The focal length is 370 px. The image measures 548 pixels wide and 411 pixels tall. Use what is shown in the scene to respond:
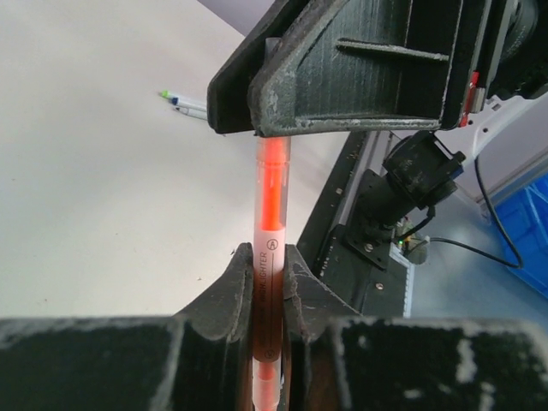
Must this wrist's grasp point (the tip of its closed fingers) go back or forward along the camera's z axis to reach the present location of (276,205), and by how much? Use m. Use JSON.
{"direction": "back", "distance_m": 0.041}

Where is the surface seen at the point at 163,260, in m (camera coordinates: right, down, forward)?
(-0.101, 0.050, 0.334)

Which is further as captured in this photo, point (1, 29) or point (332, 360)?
point (1, 29)

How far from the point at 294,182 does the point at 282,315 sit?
439 mm

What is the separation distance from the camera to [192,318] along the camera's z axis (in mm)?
74

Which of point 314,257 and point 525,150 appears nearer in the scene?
point 314,257

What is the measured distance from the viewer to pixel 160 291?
31.6cm

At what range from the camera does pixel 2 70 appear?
1.225 ft

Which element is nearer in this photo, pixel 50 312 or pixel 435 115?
pixel 435 115

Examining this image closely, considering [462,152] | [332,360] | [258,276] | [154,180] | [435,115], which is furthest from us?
[462,152]

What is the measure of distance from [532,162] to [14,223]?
842 mm

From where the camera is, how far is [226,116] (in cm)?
10.6

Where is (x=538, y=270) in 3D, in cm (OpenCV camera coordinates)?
(46.8, 11.5, 64.6)

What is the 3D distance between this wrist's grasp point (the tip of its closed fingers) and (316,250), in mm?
309

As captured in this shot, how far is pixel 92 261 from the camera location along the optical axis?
0.301 metres

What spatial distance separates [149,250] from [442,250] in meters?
0.472

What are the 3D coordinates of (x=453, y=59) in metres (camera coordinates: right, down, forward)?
(0.066, -0.054, 0.134)

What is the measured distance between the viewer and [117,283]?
301 mm

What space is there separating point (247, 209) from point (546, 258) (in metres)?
0.545

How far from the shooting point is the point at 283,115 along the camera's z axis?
10.5 cm

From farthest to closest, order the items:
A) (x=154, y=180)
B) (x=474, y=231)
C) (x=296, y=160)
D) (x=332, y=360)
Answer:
(x=474, y=231) > (x=296, y=160) > (x=154, y=180) > (x=332, y=360)

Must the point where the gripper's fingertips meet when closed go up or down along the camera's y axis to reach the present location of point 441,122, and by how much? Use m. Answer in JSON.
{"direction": "up", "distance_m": 0.050}

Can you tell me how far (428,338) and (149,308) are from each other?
0.302 meters

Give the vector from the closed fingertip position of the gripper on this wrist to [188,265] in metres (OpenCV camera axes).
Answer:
(-0.078, 0.038, 0.196)

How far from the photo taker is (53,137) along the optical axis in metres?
0.355

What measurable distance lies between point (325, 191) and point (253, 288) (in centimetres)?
45.2

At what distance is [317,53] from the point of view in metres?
0.112
